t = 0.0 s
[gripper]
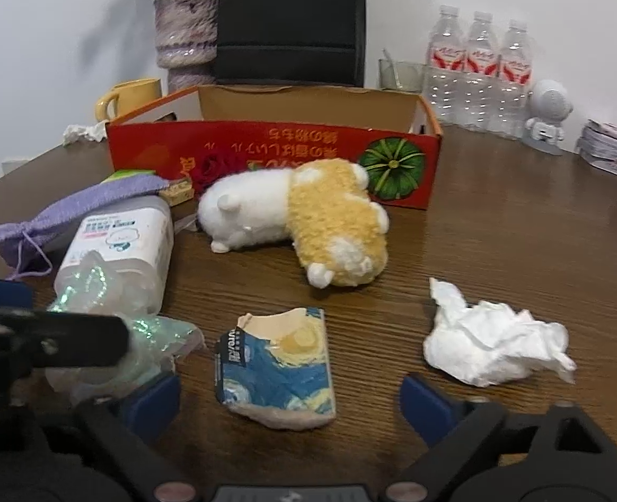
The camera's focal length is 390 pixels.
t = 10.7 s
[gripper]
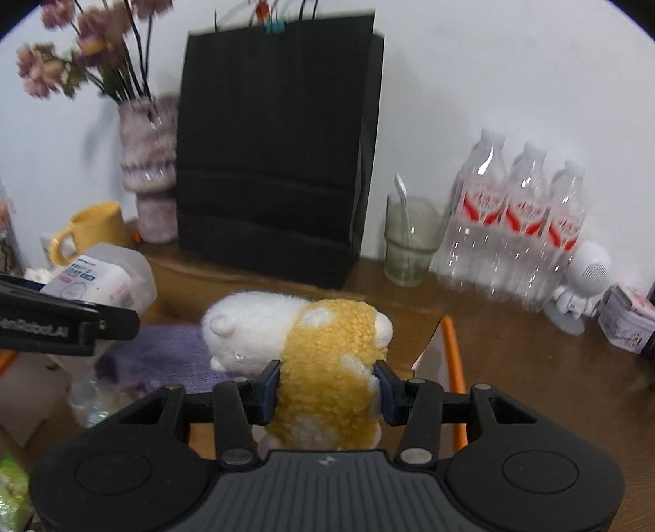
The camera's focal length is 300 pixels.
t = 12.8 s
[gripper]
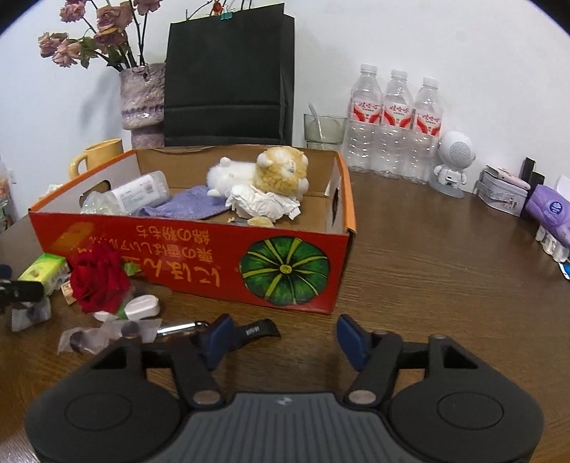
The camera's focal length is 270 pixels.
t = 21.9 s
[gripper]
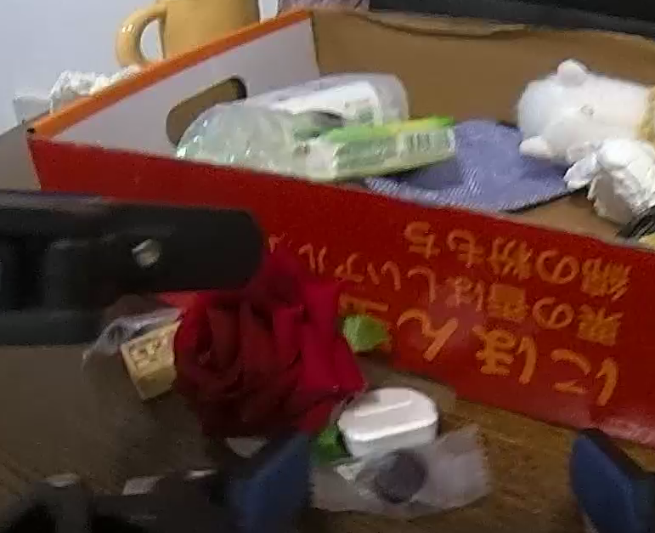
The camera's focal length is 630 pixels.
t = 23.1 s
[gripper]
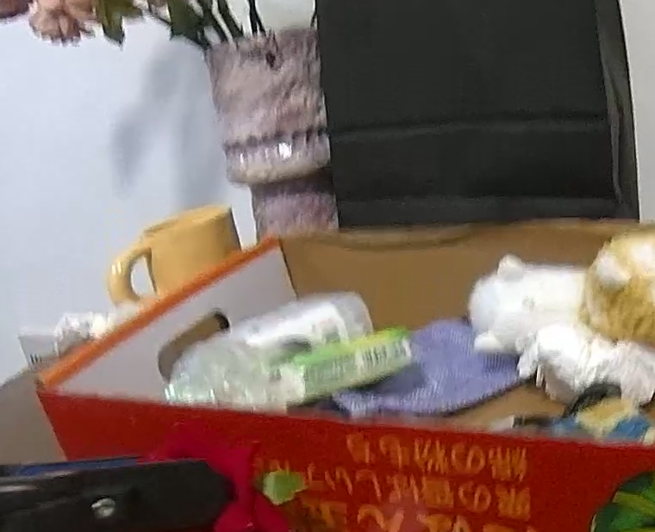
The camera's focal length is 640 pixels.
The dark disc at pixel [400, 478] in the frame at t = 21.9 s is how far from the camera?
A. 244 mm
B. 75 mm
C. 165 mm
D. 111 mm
C
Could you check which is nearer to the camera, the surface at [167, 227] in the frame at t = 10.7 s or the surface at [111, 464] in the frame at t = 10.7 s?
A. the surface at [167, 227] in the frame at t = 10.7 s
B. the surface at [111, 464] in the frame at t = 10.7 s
B
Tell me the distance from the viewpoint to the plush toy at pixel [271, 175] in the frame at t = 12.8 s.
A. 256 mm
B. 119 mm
A
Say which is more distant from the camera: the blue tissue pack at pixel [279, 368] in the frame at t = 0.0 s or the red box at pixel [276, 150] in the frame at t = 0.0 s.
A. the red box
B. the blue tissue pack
A
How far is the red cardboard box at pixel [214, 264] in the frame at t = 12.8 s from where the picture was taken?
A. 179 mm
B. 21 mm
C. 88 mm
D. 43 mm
A
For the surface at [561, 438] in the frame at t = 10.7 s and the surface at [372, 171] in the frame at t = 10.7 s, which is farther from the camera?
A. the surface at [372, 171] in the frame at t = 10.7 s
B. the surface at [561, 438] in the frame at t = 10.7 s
A
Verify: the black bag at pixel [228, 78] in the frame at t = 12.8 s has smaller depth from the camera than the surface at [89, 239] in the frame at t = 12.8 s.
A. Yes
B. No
B
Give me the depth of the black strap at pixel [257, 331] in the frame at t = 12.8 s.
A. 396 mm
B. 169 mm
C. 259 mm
B
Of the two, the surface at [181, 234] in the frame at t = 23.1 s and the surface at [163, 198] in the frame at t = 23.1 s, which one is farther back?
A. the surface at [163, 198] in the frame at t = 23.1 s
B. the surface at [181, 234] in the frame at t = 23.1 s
A
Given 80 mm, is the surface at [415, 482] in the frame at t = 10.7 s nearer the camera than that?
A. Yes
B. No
A
